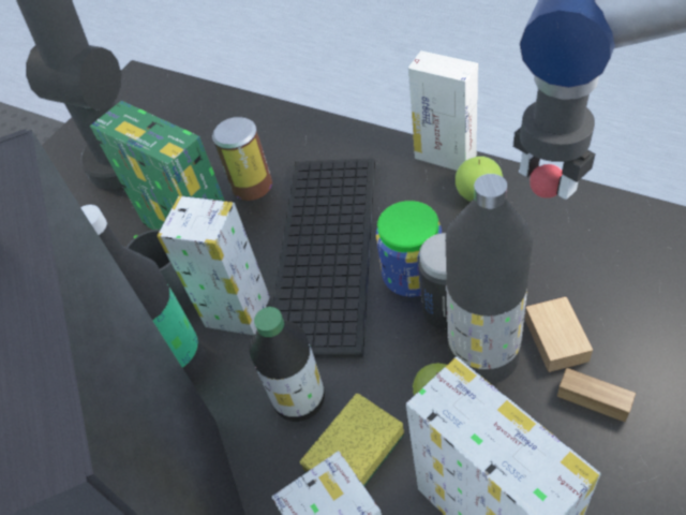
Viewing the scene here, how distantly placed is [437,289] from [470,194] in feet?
0.73

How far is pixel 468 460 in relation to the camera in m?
0.60

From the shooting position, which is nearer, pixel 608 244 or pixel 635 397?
pixel 635 397

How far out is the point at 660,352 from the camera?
871 millimetres

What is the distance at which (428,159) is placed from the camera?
1120 mm

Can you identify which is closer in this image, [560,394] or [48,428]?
[48,428]

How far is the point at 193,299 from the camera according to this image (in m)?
0.93

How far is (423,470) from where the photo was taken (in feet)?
2.41

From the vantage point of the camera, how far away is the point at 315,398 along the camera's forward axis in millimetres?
862

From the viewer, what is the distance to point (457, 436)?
0.61 metres

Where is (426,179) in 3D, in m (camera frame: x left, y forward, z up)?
(-0.130, 1.104, 0.121)

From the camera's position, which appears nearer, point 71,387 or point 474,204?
point 71,387

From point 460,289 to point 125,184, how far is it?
0.55 meters

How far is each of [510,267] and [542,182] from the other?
218 millimetres

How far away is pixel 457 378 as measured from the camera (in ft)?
2.12

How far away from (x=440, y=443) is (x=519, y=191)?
53.6cm

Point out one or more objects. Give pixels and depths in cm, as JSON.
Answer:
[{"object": "box", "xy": [444, 108], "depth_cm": 102.1}, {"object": "jar", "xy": [404, 244], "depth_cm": 88.8}, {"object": "can", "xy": [242, 158], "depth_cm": 105.1}, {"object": "block", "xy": [557, 334], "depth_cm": 87.4}]

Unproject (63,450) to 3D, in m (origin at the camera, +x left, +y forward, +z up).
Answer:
(0.139, 0.353, -0.096)
